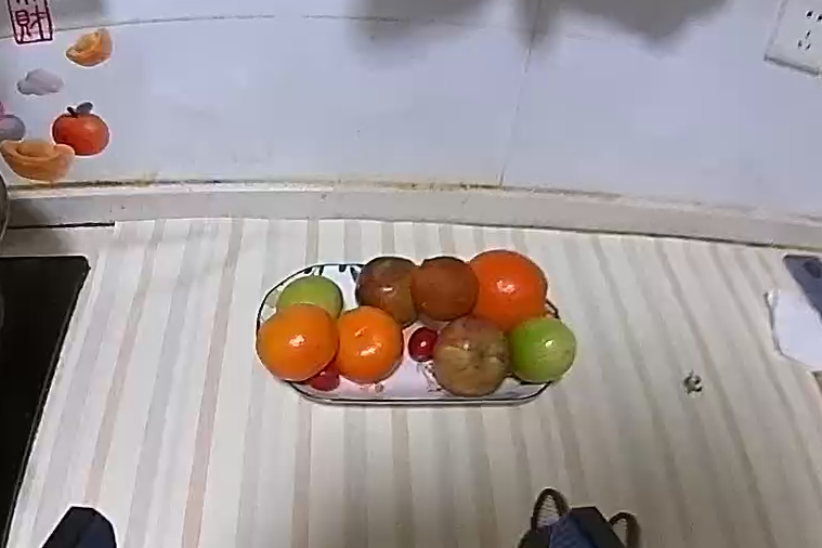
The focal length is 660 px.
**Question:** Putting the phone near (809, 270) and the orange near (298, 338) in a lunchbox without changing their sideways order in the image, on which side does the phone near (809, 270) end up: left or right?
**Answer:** right

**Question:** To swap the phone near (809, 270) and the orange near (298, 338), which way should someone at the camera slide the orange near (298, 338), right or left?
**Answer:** right

